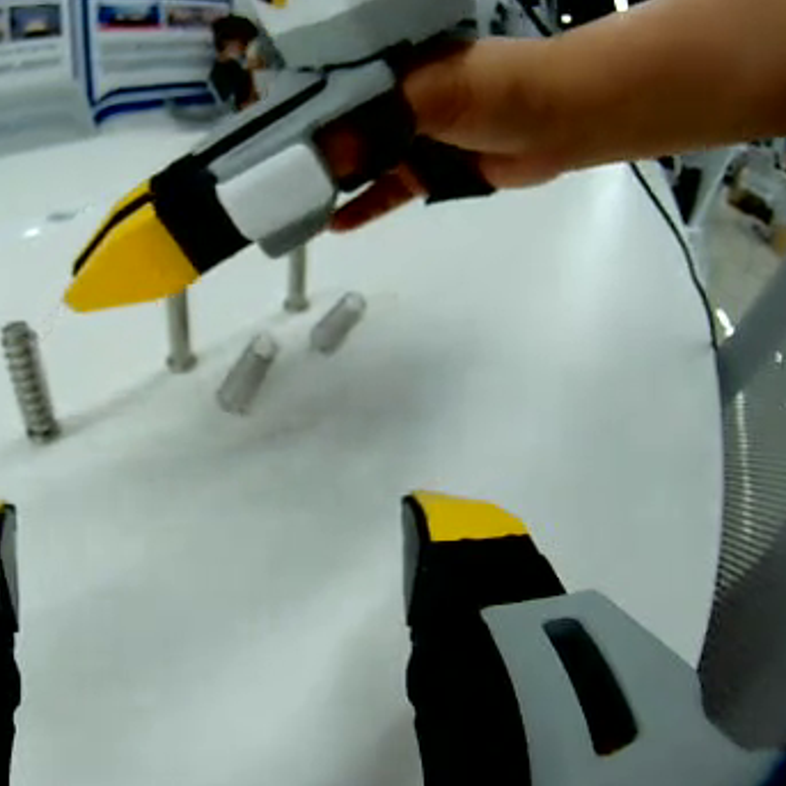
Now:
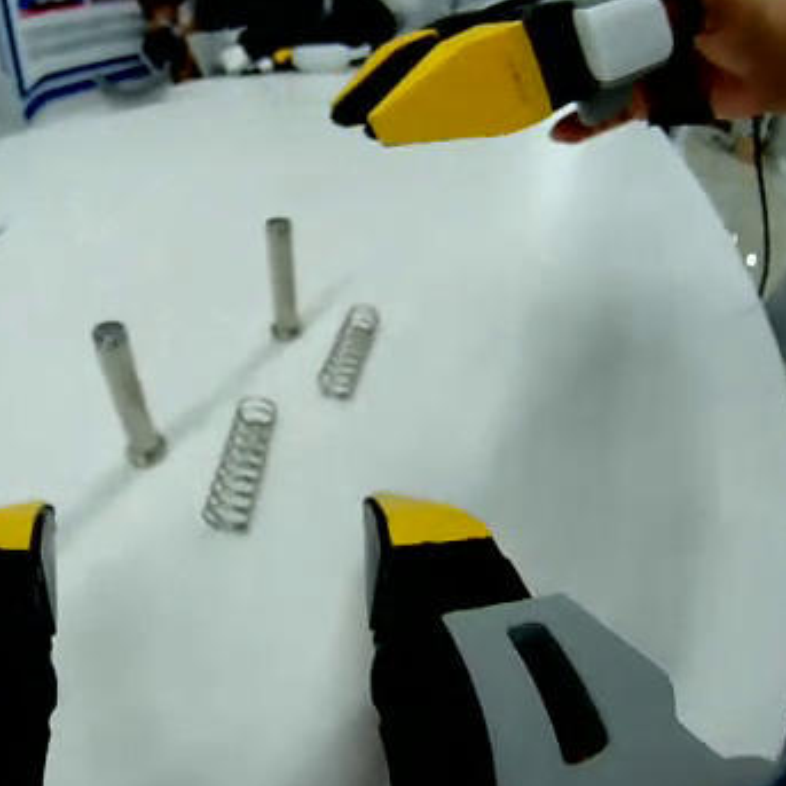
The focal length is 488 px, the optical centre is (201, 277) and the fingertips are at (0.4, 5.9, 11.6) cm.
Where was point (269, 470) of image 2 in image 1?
[266, 385]
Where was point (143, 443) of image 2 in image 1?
[180, 356]
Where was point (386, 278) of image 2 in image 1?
[379, 282]
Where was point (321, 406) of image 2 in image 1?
[310, 354]
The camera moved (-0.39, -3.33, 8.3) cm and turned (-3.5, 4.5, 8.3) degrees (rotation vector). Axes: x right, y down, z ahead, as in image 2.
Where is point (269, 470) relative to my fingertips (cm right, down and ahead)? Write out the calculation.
In image 1: (266, 385)
Lens distortion: too large to triangulate
Estimated depth ≈ 16.2 cm
Right of the camera ≈ 2.4 cm
Down from the camera ≈ 6.8 cm
From the fingertips = (right, down, depth) - fingertips = (2.4, 6.8, 16.2) - (0.4, 5.9, 11.6) = (2.0, 0.9, 4.6) cm
Would the fingertips close on that exact spot? no
